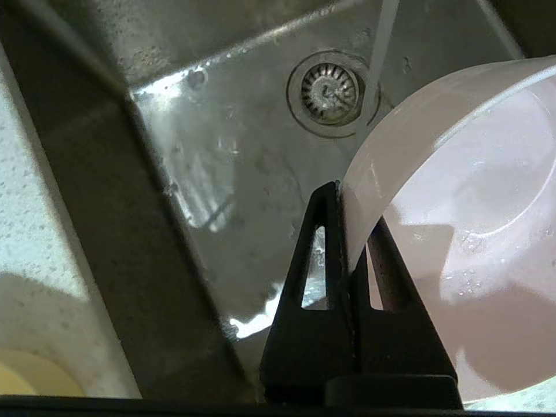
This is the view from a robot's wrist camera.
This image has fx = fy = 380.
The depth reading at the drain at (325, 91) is 48.3cm.
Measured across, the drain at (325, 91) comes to 9.7cm.
